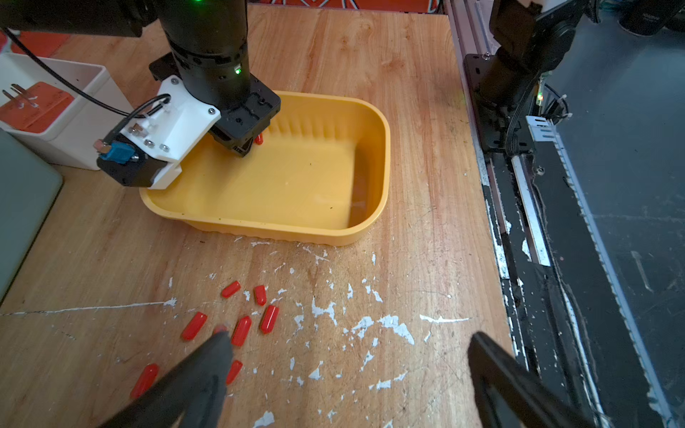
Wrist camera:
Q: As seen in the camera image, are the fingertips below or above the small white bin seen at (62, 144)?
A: below
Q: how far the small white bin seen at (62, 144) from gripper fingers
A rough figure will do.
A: 0.37 m
